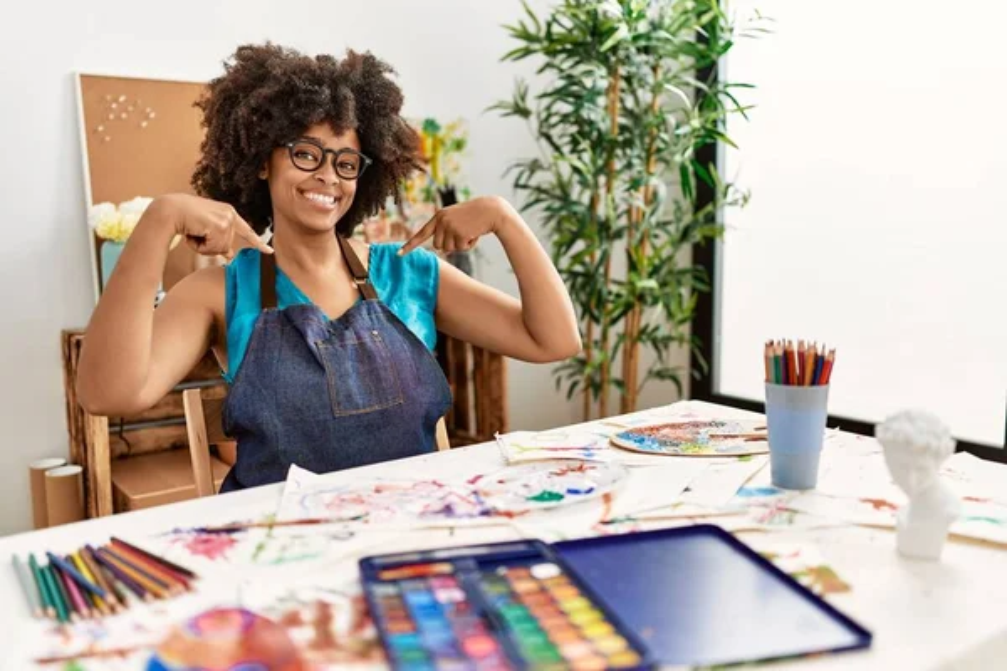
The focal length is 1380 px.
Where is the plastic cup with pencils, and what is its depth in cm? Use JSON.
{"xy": [796, 410], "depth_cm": 176.2}
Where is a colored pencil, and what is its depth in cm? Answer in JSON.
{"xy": [155, 559], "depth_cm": 155.8}
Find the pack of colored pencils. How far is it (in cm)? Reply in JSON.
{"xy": [98, 581], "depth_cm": 150.0}
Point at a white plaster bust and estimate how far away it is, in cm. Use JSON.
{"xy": [920, 480], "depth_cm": 153.8}
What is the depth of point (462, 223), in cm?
232.1
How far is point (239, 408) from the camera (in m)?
2.142
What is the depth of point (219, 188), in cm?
242.6
